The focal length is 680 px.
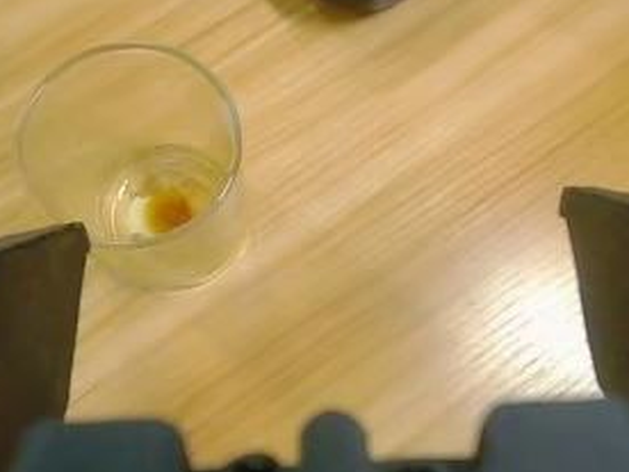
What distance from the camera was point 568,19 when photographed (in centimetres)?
33.7

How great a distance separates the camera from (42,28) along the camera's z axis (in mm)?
322

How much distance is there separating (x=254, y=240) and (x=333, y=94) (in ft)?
0.26

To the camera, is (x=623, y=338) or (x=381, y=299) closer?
(x=623, y=338)

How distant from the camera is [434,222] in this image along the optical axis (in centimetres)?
30.5

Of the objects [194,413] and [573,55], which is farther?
[573,55]

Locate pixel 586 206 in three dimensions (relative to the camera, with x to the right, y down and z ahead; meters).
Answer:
(0.046, -0.005, 0.115)

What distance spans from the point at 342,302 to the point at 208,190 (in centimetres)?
7.6

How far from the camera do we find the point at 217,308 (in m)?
0.29

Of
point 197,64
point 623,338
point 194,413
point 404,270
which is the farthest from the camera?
point 404,270

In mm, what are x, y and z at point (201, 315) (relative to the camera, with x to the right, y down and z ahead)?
(-48, 34, 288)

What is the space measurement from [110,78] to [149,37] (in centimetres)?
9.1

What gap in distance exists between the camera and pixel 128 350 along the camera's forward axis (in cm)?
28.3

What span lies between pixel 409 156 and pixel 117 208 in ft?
0.44

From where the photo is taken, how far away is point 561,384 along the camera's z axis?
0.29m

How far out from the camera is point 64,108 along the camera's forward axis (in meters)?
0.24

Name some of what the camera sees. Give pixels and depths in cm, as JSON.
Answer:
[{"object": "tumbler", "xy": [131, 165], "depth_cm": 30.5}]

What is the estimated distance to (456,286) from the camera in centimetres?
29.8
